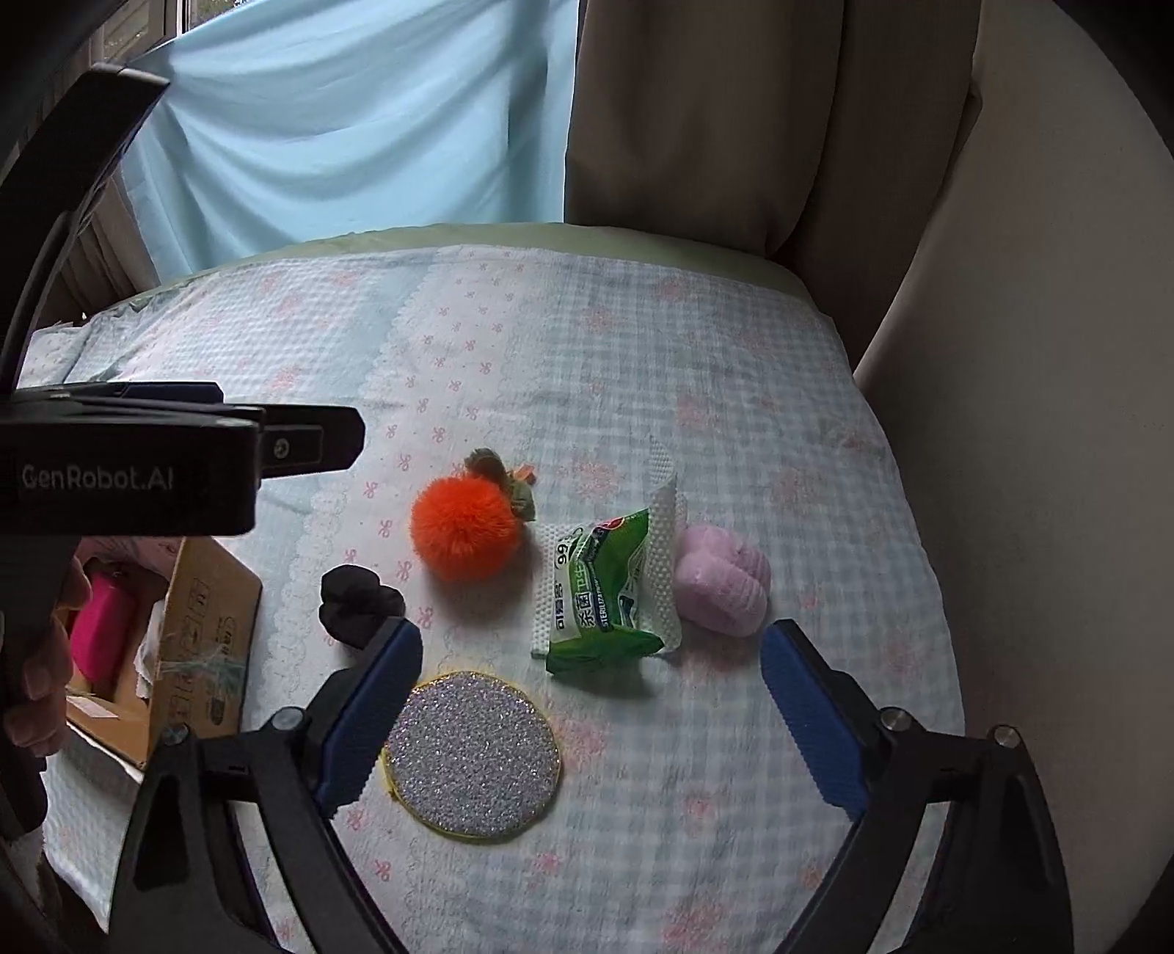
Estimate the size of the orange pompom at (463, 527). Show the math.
Physical size ≈ 6.7 cm
Endpoints: (458, 476), (470, 579)
Size in pixels = √((470 − 458)² + (579 − 476)²) = 104 px
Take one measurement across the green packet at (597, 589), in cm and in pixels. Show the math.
Physical size ≈ 8.3 cm
Endpoints: (590, 526), (606, 664)
Size in pixels = √((606 − 590)² + (664 − 526)²) = 139 px
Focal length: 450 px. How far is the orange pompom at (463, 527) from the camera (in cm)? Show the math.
Distance = focal length × physical size / size in pixels = 450 × 6.7 / 104 = 29.0 cm
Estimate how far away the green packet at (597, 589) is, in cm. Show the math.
Distance = focal length × physical size / size in pixels = 450 × 8.3 / 139 = 26.9 cm
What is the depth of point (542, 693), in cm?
26.6
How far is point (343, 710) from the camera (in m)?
0.069
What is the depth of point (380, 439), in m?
0.367
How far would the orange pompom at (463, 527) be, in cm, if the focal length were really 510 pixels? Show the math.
Distance = focal length × physical size / size in pixels = 510 × 6.7 / 104 = 32.9 cm
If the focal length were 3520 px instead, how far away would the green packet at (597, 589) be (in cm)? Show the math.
Distance = focal length × physical size / size in pixels = 3520 × 8.3 / 139 = 210.2 cm
